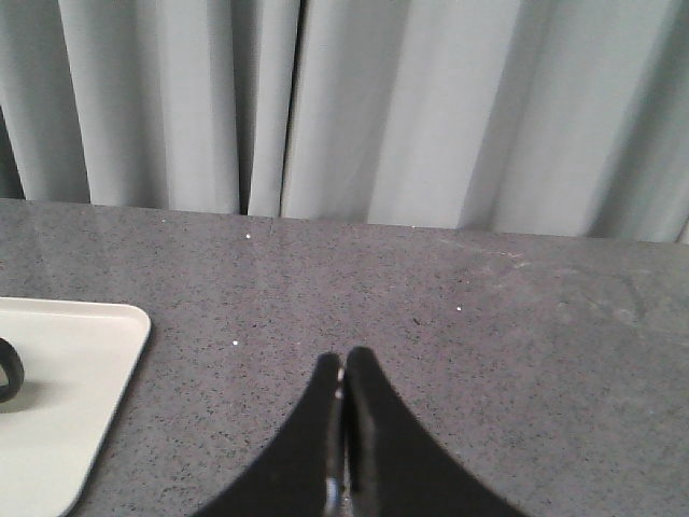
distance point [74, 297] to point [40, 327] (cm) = 5.0
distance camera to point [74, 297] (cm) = 52.8
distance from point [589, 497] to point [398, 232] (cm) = 37.3
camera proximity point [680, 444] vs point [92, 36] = point [680, 444]
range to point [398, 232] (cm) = 68.7
